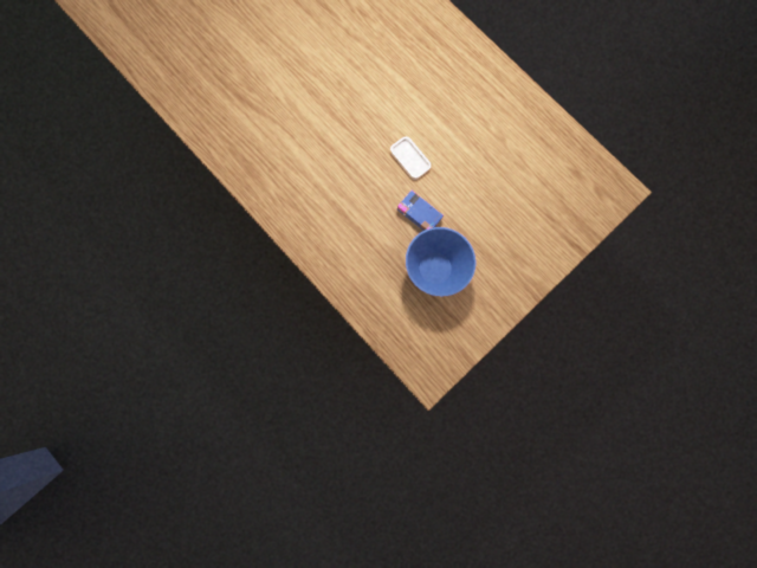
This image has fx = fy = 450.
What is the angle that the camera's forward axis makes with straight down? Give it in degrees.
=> 10 degrees
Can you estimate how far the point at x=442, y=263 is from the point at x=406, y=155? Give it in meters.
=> 0.28 metres
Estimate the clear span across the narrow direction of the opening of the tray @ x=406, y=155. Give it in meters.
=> 0.05 metres
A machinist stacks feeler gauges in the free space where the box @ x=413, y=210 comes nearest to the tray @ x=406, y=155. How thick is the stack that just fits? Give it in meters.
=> 0.04 metres
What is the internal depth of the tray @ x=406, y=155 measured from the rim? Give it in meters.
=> 0.01 metres
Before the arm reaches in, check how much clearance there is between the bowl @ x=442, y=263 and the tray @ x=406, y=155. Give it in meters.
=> 0.16 metres
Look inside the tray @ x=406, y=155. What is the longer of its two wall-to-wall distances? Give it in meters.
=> 0.09 metres
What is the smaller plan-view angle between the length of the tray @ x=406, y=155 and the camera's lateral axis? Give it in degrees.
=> 52 degrees
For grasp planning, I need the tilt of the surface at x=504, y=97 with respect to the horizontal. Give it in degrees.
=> 0 degrees
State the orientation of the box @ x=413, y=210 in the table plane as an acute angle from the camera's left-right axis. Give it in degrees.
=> 40 degrees
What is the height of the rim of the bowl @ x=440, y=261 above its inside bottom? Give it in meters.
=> 0.08 metres
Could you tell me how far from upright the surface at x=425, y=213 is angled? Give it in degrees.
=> 90 degrees
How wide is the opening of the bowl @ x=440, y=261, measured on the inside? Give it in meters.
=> 0.15 metres
